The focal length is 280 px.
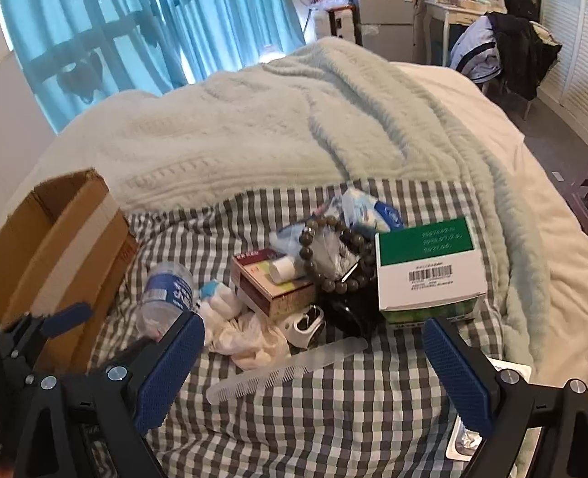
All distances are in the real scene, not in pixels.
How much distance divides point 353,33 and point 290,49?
645 mm

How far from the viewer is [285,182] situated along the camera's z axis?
380 millimetres

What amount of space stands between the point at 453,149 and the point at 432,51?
2.074 metres

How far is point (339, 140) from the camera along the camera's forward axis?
398 millimetres

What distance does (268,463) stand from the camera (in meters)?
0.214

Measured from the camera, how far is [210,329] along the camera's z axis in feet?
0.900

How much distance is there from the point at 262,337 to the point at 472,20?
229.4cm

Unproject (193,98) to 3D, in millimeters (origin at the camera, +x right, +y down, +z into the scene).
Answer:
(-278, -377, 660)

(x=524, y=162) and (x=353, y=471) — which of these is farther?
(x=524, y=162)

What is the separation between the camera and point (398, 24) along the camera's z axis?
4.787 ft

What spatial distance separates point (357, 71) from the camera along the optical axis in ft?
1.638

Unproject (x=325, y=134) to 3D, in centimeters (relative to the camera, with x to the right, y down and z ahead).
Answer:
(4.7, -16.4, 41.9)

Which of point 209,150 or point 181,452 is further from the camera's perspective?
point 209,150

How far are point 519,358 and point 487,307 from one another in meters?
0.067

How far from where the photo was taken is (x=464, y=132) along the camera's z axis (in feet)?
1.349

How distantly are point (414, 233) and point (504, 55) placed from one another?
1.615 metres

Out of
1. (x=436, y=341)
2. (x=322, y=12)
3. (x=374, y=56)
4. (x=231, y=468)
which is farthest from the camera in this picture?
(x=322, y=12)

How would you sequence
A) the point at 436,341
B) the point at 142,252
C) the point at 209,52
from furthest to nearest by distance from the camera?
the point at 209,52
the point at 142,252
the point at 436,341

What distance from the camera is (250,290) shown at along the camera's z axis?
0.261 meters

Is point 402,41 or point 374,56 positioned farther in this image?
point 402,41

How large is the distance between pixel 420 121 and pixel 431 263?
0.325 metres

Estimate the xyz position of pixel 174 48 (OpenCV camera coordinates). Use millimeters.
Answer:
(-981, -1492, 1694)

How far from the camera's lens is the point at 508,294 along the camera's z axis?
265 mm
